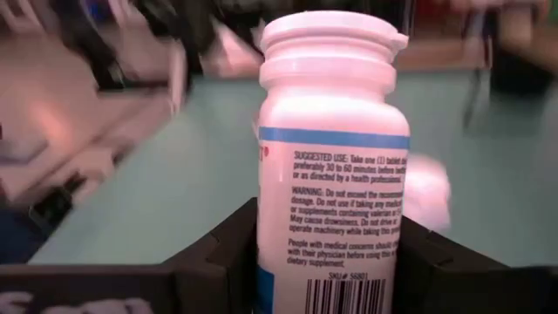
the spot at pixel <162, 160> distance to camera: 43.2 cm
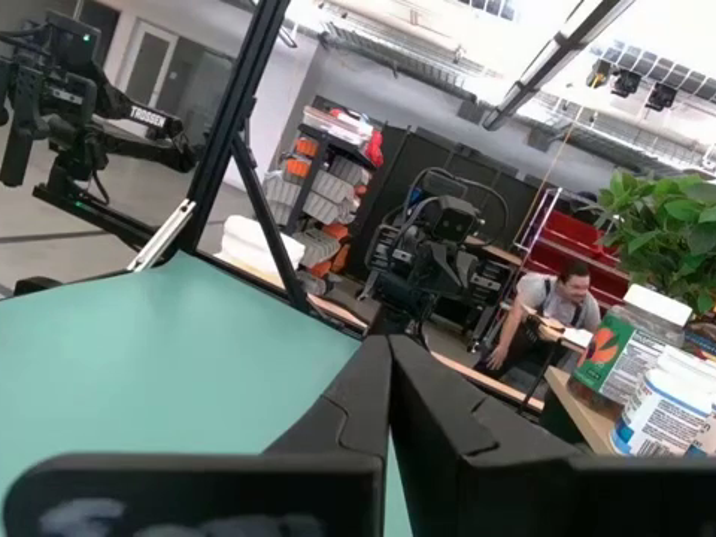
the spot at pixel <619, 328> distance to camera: 42.8 cm
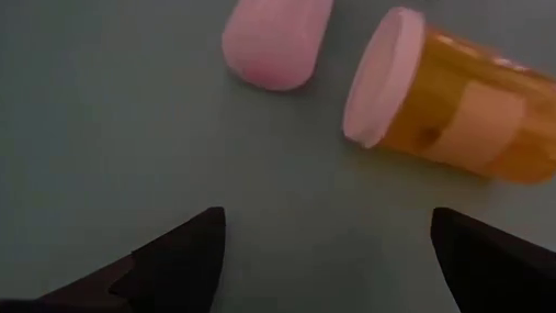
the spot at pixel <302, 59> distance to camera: 11.8 cm
